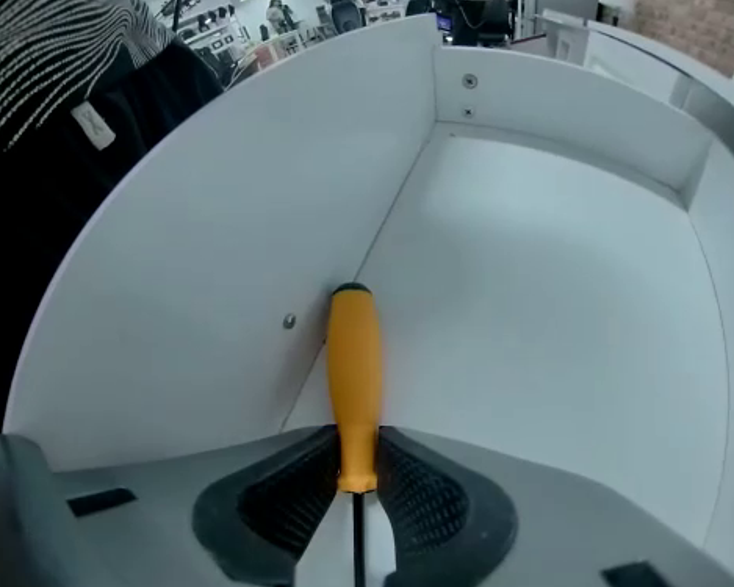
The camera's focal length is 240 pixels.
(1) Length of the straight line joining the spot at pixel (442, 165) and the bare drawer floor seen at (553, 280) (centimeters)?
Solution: About 13.3 cm, straight-line.
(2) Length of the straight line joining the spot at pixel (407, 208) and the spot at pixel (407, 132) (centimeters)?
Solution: About 6.2 cm, straight-line.
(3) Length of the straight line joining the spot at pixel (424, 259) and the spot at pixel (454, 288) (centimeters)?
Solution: About 2.8 cm, straight-line.
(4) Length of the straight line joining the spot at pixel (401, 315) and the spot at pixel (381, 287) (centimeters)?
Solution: About 2.3 cm, straight-line.
